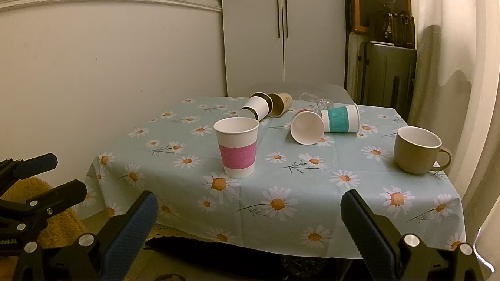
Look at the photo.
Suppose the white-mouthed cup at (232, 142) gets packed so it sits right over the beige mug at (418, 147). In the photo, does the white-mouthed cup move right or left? right
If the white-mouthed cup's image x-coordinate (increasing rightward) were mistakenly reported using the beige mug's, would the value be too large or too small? too large
